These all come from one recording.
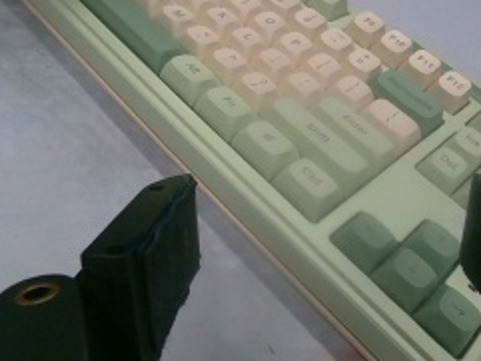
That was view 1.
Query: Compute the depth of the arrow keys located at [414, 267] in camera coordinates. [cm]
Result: about 13.9cm
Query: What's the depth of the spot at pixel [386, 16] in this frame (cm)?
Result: about 32.1cm
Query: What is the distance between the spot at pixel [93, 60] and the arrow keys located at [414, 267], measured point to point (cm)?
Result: about 16.4cm
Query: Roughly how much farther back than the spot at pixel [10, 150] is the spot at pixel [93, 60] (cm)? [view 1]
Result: about 2.7cm
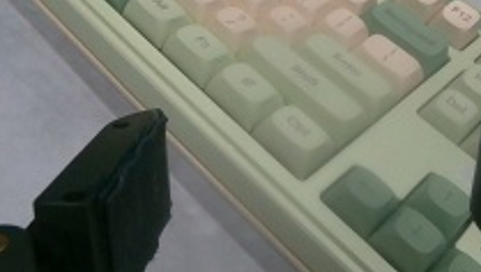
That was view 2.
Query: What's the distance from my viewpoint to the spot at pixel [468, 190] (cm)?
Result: about 16.2cm
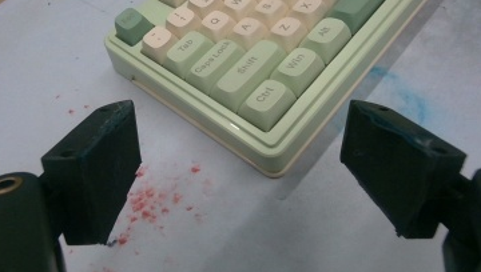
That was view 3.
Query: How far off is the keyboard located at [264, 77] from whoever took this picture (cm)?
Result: about 14.2cm
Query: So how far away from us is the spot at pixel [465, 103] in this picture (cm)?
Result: about 14.2cm
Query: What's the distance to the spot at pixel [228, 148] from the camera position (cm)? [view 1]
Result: about 17.1cm
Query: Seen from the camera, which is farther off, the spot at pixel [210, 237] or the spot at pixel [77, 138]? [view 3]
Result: the spot at pixel [210, 237]
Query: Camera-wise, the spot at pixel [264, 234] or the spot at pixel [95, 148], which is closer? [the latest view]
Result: the spot at pixel [95, 148]
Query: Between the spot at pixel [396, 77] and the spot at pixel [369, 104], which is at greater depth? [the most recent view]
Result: the spot at pixel [396, 77]
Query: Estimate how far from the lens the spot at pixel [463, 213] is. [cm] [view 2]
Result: about 15.0cm
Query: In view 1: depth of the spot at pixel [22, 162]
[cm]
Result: about 17.7cm
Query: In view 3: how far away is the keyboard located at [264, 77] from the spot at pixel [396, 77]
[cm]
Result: about 7.2cm
